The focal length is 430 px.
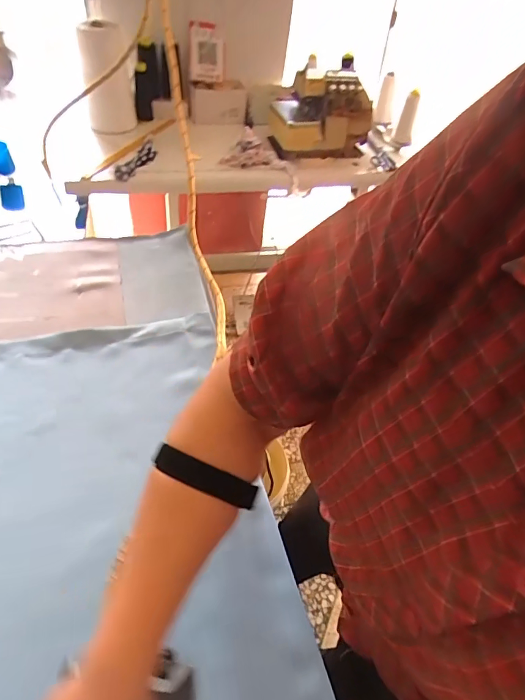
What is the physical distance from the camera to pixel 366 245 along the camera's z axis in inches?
9.94

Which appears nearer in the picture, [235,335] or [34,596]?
[34,596]

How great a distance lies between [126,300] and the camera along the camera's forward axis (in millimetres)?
787

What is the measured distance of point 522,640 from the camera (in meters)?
0.201

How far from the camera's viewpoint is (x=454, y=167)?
209 millimetres

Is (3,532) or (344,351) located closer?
(344,351)

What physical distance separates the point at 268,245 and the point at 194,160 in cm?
84.3

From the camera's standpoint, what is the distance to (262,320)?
0.974 ft

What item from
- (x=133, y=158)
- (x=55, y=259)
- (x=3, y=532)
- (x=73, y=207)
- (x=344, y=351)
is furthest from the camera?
(x=73, y=207)

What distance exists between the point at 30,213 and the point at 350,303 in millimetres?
1465

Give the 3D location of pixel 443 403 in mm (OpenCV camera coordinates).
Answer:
(93, 27, 219)

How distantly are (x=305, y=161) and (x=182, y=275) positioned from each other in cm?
80.8

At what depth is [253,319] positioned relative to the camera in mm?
298

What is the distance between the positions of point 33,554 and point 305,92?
148.0 centimetres

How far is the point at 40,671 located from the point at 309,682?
0.278m

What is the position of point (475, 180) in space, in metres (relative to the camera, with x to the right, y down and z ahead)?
(0.100, -0.079, 0.200)

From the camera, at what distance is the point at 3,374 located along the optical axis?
25.72 inches

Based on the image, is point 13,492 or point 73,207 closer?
point 13,492

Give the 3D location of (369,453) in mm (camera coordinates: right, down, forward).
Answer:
(66, 63, 261)

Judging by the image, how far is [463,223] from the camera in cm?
20.6

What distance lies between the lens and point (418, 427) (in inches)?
9.14

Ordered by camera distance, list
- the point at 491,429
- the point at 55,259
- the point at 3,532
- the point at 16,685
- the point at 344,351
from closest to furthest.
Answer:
1. the point at 491,429
2. the point at 344,351
3. the point at 16,685
4. the point at 3,532
5. the point at 55,259

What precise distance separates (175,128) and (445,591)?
1700 mm
